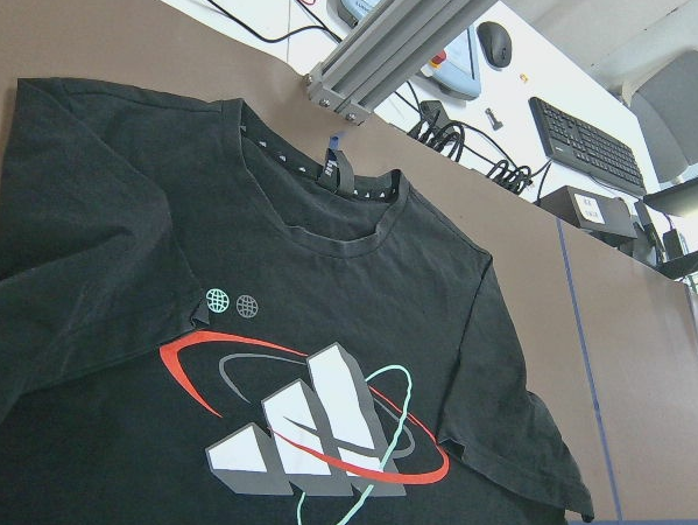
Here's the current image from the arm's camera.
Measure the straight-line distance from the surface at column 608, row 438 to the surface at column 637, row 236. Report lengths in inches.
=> Around 24.4 inches
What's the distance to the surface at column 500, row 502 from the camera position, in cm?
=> Around 48.5 centimetres
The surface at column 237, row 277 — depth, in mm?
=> Around 400 millimetres
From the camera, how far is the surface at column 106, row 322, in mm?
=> Around 331 millimetres
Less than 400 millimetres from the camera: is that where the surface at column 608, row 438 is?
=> No
